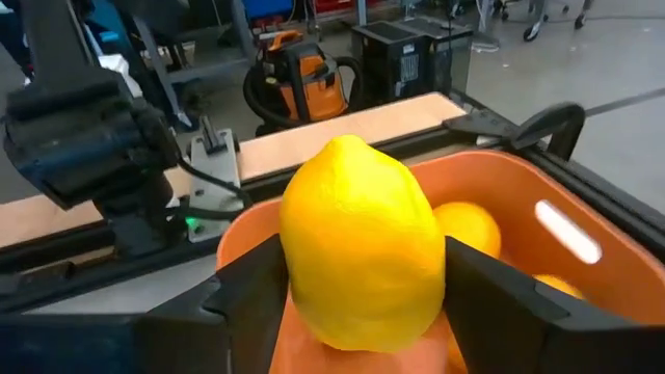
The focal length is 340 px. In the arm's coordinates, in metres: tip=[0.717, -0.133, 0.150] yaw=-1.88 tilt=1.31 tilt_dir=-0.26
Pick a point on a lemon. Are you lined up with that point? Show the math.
Lemon: at (362, 242)
Spot straight below the gripper: (365, 246)
Error right in the image ~ 0.000 m
Error up in the image ~ -0.016 m
Image right, in the arm's axes = (cos(yaw), sin(yaw)) = (cos(-1.88), sin(-1.88)) = (-0.304, -0.953)
Image up, in the arm's axes = (-sin(yaw), cos(yaw)) = (0.953, -0.304)
Move = error right * image right + error up * image up = 0.000 * (-0.304, -0.953) + (-0.016) * (0.953, -0.304) = (-0.015, 0.005) m
New position = tip + move = (0.717, -0.133) + (-0.015, 0.005) = (0.702, -0.128) m
Length of the move = sqrt((-0.015)**2 + 0.005**2) = 0.016 m
Lined up (within 0.02 m)? 0.016 < 0.02, so yes
